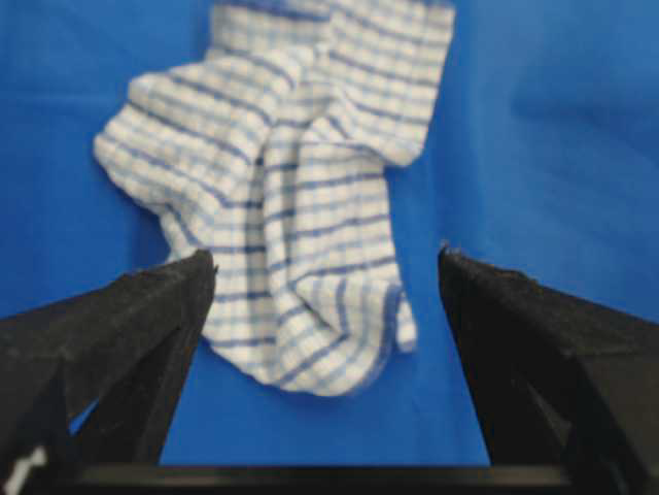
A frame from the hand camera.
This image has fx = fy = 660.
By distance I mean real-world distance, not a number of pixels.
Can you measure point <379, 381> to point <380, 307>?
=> approximately 4.5 cm
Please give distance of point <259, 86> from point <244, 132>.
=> approximately 3.3 cm
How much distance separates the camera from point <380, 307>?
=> approximately 37.7 cm
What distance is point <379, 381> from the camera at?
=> approximately 38.7 cm
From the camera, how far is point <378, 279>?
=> approximately 39.0 cm
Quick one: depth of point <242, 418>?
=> approximately 37.8 cm
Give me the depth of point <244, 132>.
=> approximately 40.4 cm
